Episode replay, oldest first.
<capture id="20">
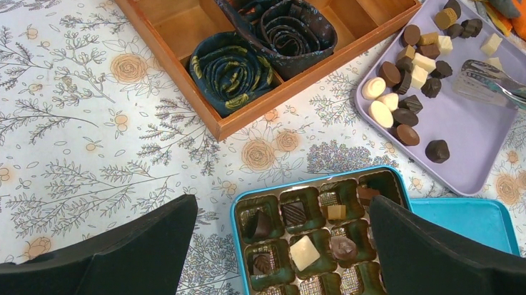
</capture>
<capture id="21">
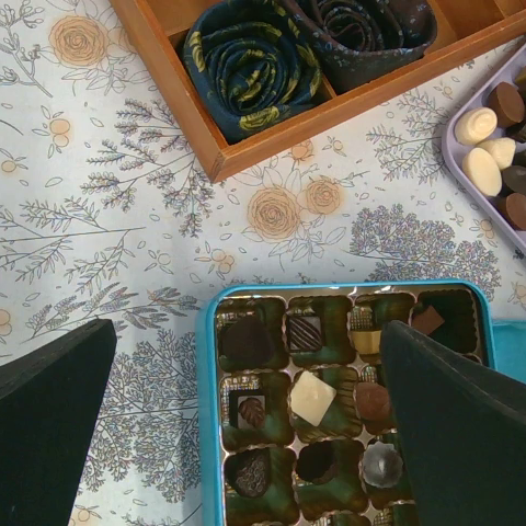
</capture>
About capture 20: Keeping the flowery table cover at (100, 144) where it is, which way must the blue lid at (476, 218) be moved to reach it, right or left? left
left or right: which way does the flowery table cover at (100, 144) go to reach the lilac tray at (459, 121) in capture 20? right
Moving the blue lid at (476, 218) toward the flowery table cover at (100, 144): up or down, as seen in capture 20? up
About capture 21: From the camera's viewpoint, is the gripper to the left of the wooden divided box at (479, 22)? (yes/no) Yes.
